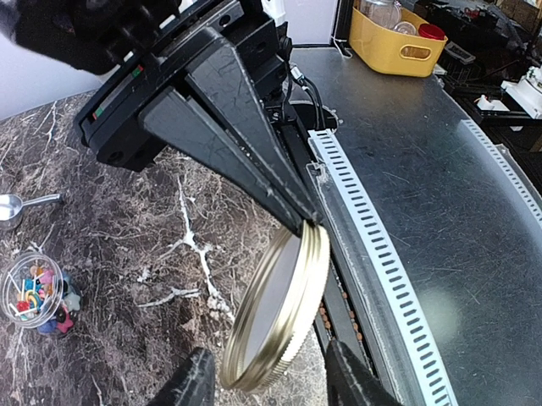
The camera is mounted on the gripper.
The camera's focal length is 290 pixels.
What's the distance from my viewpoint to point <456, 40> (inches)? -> It's 92.7 inches away.
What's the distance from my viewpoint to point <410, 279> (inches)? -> It's 12.1 inches away.
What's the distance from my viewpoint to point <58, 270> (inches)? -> It's 9.7 inches away.
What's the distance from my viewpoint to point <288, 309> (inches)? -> It's 3.4 inches away.
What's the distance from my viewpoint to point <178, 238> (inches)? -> It's 13.2 inches away.
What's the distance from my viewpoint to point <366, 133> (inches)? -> It's 18.0 inches away.
